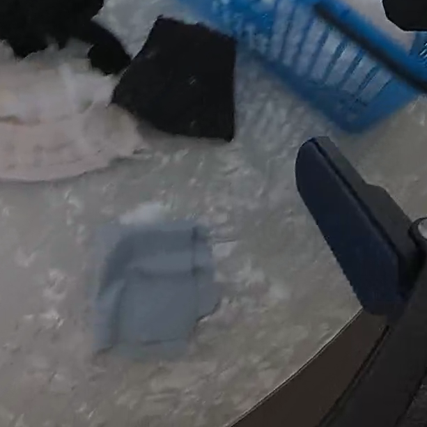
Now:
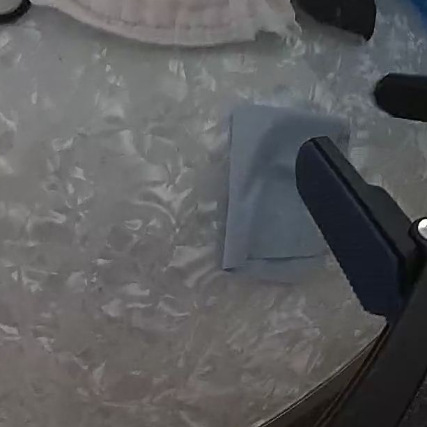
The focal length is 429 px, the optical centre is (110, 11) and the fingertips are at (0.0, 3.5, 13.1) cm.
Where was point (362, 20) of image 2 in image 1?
[217, 124]
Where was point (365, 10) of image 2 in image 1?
[223, 112]
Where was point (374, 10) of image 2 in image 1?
[232, 109]
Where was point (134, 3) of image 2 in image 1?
[7, 152]
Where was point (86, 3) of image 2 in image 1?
out of view
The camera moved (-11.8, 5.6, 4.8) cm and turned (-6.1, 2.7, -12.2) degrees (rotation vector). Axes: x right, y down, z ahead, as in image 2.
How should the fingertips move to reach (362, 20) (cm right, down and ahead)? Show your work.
Match in image 1: (217, 124)
Lens distortion: too large to triangulate
Depth: about 24.8 cm
Right of the camera: about 16.6 cm
Down from the camera: about 0.6 cm
Offset = (right, down, depth) - fingertips = (16.6, 0.6, 24.8) - (0.0, 3.5, 13.1) = (16.6, -2.9, 11.7) cm
Is that point where the fingertips would close? no
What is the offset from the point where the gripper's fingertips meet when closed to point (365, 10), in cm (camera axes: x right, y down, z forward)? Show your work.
Match in image 1: (223, 112)
Lens distortion: too large to triangulate
Depth: about 25.3 cm
Right of the camera: about 17.2 cm
Down from the camera: about -0.1 cm
Offset = (right, down, depth) - fingertips = (17.2, -0.1, 25.3) - (0.0, 3.5, 13.1) = (17.2, -3.6, 12.2) cm
Is that point where the fingertips would close? no
